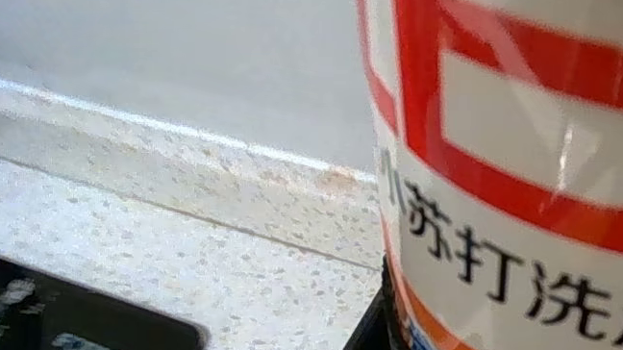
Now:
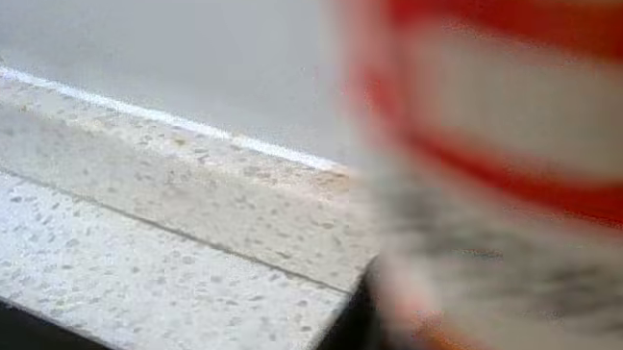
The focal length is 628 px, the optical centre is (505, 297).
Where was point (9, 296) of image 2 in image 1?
[87, 282]
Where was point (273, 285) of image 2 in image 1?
[291, 259]
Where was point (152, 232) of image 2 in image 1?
[188, 221]
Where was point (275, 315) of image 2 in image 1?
[295, 284]
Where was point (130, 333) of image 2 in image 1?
[186, 305]
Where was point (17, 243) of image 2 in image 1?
[83, 238]
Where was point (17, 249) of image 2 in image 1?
[84, 243]
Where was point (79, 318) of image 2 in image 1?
[145, 296]
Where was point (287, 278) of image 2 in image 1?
[302, 253]
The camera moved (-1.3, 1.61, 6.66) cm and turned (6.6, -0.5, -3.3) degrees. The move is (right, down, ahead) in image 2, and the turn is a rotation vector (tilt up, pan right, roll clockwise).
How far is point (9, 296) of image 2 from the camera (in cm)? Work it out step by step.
In image 1: (87, 282)
Lens distortion: too large to triangulate
Depth ≈ 22.4 cm
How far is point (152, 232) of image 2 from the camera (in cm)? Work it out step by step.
In image 1: (188, 221)
Lens distortion: small
Without the rotation = (188, 221) rotated by (-6.6, 0.5, 3.3) degrees = (200, 276)
Shift in x = 200 - 152 = 48 px
Pixels from centre = 200 - 505 = -305 px
Depth = (focal length · move right - pixels from centre · move ahead) / shift = (628 · (-1.3) - (-305) · 6.66) / 48 = (-816.4 - (-2031.3)) / 48 = 1214.9 / 48 = 25.3 cm
